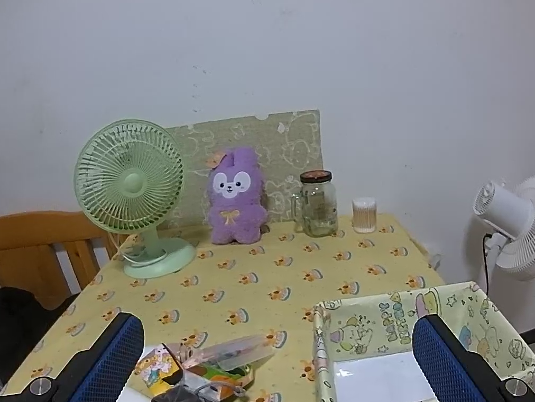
After rotating the image 180 degrees, does the green desk fan located at x=128, y=171 appear to the left of the white floor fan located at x=531, y=219?
1) no 2) yes

1)

Which thirds line could the white floor fan located at x=531, y=219 reach without crossing the centre of the frame: left or right?
1) left 2) right

2)

In a mirror-image copy of this picture, where would the green desk fan located at x=128, y=171 be relative to the purple plush rabbit located at x=237, y=214: left or right?
1) right 2) left

1)

Which side edge, left or right, would the yellow patterned fabric box located at x=360, y=333 leave the frame through if it took the longest horizontal path out?
1) left 2) right

1)

If every pixel's x were replaced by width minus x, which side would the wooden headboard located at x=16, y=244 land on, left or right?
1) right 2) left

1)

